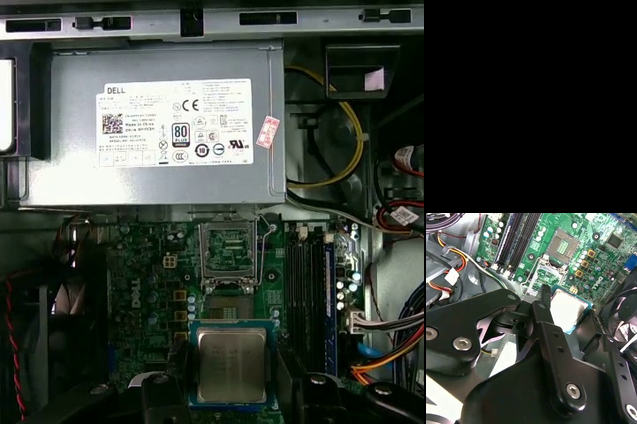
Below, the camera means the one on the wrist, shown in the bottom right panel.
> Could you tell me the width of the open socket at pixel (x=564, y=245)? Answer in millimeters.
40 mm
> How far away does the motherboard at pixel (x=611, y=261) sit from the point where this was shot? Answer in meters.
0.286 m
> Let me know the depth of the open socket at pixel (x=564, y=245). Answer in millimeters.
271 mm
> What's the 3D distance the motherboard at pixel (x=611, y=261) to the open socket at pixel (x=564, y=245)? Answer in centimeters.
8.3 cm
